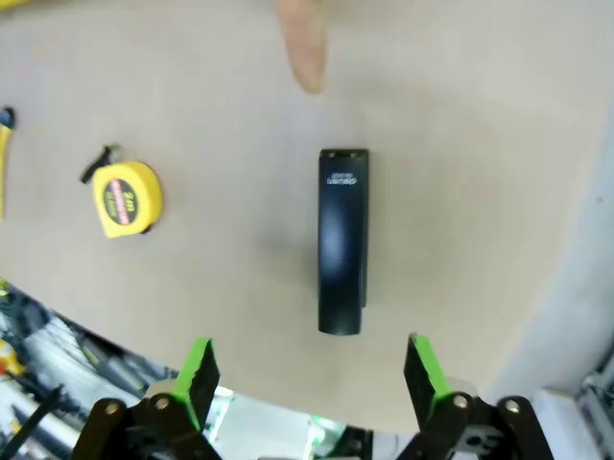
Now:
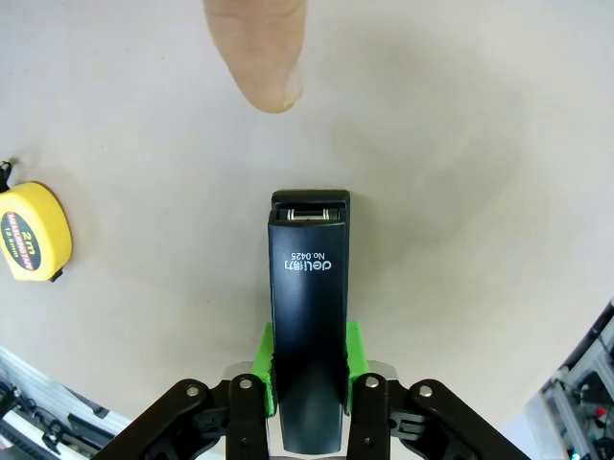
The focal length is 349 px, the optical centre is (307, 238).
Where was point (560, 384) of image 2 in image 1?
[592, 389]
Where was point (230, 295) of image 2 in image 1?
[286, 233]
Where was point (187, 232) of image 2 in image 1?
[257, 186]
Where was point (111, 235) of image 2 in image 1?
[197, 195]
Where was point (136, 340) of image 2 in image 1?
[207, 285]
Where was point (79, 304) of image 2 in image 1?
[160, 259]
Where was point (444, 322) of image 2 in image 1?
[443, 246]
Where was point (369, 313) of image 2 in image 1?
[387, 240]
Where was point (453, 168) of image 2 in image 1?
[430, 129]
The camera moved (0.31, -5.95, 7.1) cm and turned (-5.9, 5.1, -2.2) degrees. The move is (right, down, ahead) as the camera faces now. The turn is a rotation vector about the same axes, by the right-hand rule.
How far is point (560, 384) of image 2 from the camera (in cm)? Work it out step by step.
In image 1: (592, 389)
Lens distortion: too large to triangulate
Estimated depth ≈ 125.0 cm
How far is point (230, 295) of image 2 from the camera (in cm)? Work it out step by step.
In image 1: (286, 233)
Lens distortion: small
Corrected for the turn = (286, 233) rotated by (5.9, -5.1, 2.2) degrees = (255, 195)
Disparity in y = 195 − 295 = -100 px
Pixels from centre = 195 − 238 = -43 px
Depth = (focal length × move down − pixels from centre × move ahead) / disparity = (349 × (-5.95) − (-43) × 7.1) / (-100) = (-2076.55 − (-305.3)) / (-100) = -1771.25 / (-100) = 17.7 cm
